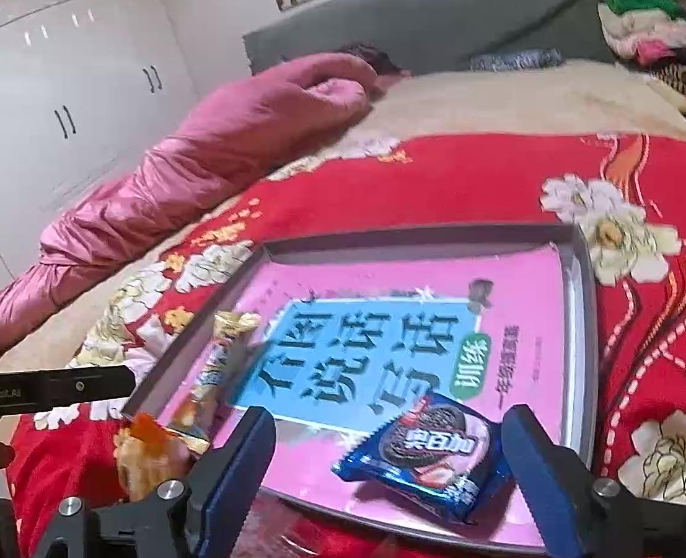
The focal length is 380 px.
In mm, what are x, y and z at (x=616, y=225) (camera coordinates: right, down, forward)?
(222, -49, 252)

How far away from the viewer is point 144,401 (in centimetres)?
26.4

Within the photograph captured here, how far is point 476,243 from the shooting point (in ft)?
0.939

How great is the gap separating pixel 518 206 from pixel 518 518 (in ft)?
0.978

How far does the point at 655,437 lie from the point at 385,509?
0.454 feet

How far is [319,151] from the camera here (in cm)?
87.9

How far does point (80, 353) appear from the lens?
42.1 cm

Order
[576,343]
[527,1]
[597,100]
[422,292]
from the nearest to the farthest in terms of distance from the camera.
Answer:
1. [576,343]
2. [422,292]
3. [597,100]
4. [527,1]

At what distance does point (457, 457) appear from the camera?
141 mm

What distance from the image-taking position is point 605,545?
4.4cm

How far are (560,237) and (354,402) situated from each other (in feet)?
0.613

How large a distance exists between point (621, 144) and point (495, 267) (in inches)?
13.33

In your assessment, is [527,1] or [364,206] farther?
[527,1]

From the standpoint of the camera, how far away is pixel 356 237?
34.2cm

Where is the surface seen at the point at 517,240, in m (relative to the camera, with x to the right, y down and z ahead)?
(0.131, -0.031, 0.267)

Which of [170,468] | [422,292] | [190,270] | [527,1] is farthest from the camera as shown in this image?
[527,1]

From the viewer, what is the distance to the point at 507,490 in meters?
0.139

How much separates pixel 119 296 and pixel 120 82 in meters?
2.541

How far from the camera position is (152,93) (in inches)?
91.87

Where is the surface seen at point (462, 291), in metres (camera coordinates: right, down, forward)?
(0.086, 0.008, 0.266)

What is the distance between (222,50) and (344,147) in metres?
2.312

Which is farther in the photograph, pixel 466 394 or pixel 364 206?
pixel 364 206

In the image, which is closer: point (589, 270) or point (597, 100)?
point (589, 270)
